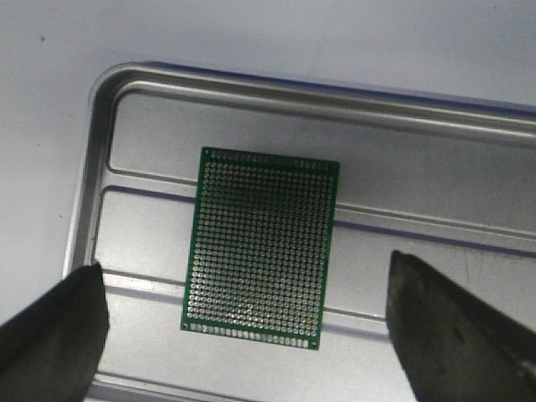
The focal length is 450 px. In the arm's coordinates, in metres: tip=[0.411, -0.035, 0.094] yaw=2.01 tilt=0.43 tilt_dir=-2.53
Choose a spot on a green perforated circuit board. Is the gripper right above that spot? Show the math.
Green perforated circuit board: pixel (256, 281)
Spot straight below the gripper: (262, 255)
Gap right in the image ≈ -0.003 m
Gap up in the image ≈ -0.012 m
Image right, in the arm's axes = (cos(yaw), sin(yaw)) = (cos(2.01), sin(2.01)) = (-0.425, 0.905)
Image up, in the arm's axes = (-sin(yaw), cos(yaw)) = (-0.905, -0.425)
Move = gap right × image right + gap up × image up = -0.003 × (-0.425, 0.905) + (-0.012) × (-0.905, -0.425) = (0.012, 0.002) m
Target = tip + move = (0.411, -0.035) + (0.012, 0.002) = (0.423, -0.033) m
Distance to move = √(0.012² + 0.002²) = 0.012 m
Lined up (within 0.02 m)? 0.012 < 0.02, so yes
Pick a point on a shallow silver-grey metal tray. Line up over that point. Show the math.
Shallow silver-grey metal tray: pixel (438, 173)
Spot straight below the gripper: (262, 255)
Gap right in the image ≈ 0.074 m
Gap up in the image ≈ 0.034 m
Image right, in the arm's axes = (cos(yaw), sin(yaw)) = (cos(2.01), sin(2.01)) = (-0.425, 0.905)
Image up, in the arm's axes = (-sin(yaw), cos(yaw)) = (-0.905, -0.425)
Move = gap right × image right + gap up × image up = 0.074 × (-0.425, 0.905) + 0.034 × (-0.905, -0.425) = (-0.062, 0.053) m
Target = tip + move = (0.411, -0.035) + (-0.062, 0.053) = (0.349, 0.018) m
Distance to move = √((-0.062)² + 0.053²) = 0.082 m
Already lined up (within 0.02 m)? 0.082 ≥ 0.02, so no
